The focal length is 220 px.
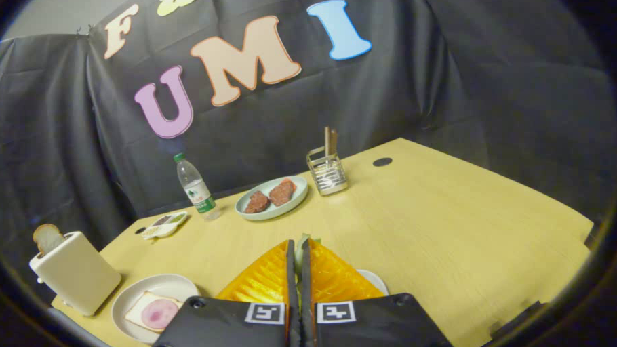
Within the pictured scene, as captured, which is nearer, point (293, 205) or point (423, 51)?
point (293, 205)

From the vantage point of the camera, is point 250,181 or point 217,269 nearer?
point 217,269

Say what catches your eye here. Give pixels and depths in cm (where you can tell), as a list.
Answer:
- small dish (165,224): 64.0 cm
- water bottle (196,186)
- cream toaster (76,272)
- wooden table (459,223): 29.8 cm
- white plate (133,296)
- white tray (375,279)

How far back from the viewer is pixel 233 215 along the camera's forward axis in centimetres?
64.1

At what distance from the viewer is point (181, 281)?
1.025 ft

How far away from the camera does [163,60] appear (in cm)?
71.9

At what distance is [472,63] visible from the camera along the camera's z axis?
1.866 feet

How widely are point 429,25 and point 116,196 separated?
1713 mm

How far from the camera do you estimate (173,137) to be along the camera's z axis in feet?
2.803

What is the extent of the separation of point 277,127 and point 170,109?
0.504 metres

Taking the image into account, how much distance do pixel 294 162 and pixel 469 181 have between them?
658 millimetres

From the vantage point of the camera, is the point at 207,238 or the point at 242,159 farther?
the point at 242,159

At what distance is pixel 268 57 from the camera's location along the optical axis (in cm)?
73.8

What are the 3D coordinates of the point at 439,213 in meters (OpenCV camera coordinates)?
(0.236, 0.086, 0.347)

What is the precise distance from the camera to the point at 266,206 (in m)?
0.596

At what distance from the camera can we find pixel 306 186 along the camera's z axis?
1.935ft

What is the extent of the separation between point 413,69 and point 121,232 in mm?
1548

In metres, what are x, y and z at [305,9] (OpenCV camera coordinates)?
(-0.006, -0.751, 0.660)
